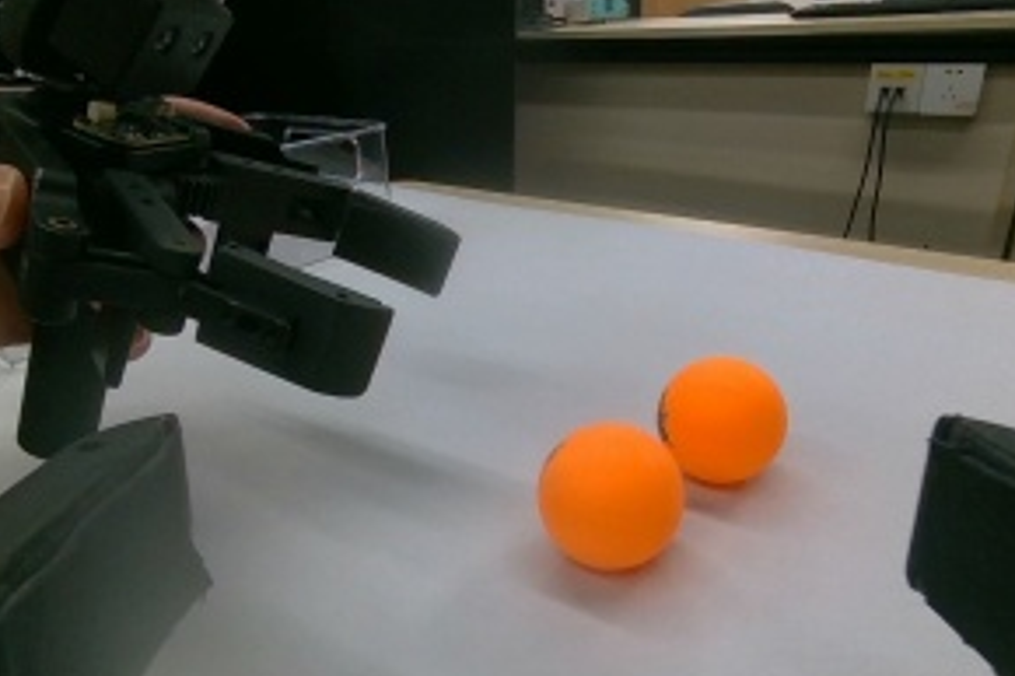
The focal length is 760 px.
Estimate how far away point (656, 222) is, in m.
0.596
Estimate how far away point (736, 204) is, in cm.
162.4
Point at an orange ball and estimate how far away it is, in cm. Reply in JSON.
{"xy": [610, 488], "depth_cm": 19.2}
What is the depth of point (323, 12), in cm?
87.7
